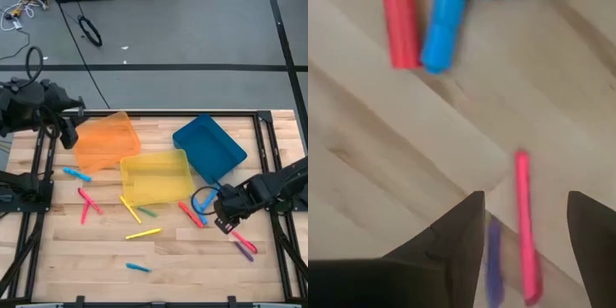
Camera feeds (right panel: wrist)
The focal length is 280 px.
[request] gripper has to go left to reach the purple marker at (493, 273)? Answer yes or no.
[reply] Yes.
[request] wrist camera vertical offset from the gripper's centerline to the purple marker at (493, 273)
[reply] Down: 125mm.
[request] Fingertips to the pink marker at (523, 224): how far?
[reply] ~111mm.
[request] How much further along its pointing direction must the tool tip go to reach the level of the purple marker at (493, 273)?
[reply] ~94mm.
